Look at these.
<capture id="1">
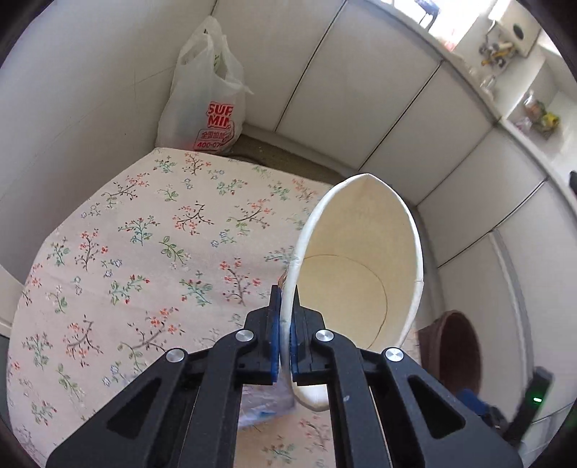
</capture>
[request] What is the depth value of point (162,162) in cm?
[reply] 32.0 centimetres
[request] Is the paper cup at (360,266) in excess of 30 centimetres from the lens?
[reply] no
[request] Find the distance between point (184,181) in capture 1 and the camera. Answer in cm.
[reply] 31.7 centimetres
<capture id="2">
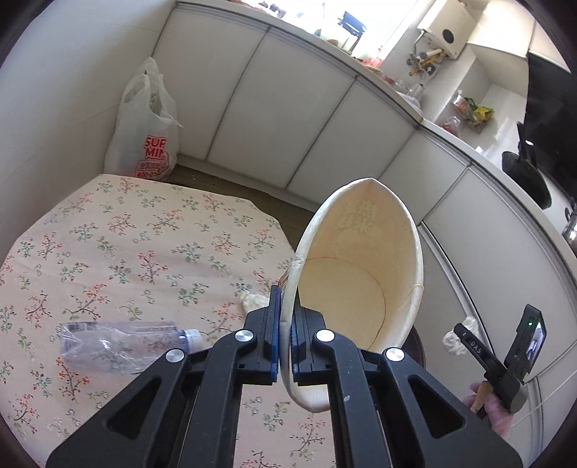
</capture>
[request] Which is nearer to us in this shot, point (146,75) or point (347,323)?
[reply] point (347,323)
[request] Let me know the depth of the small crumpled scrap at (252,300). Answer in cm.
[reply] 33.5 centimetres
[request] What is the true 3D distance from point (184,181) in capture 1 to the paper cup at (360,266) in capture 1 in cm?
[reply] 29.0 centimetres
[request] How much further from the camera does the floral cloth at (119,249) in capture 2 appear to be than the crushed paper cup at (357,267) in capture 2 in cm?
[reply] 13.4 centimetres
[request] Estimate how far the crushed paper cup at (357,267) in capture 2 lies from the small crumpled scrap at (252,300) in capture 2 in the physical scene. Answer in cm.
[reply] 22.0 centimetres
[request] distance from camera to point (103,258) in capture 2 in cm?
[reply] 26.3 centimetres
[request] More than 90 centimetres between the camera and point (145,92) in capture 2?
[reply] no
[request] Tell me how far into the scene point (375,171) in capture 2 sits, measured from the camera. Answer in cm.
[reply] 104.6 centimetres
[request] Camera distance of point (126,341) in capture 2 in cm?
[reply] 21.1 centimetres
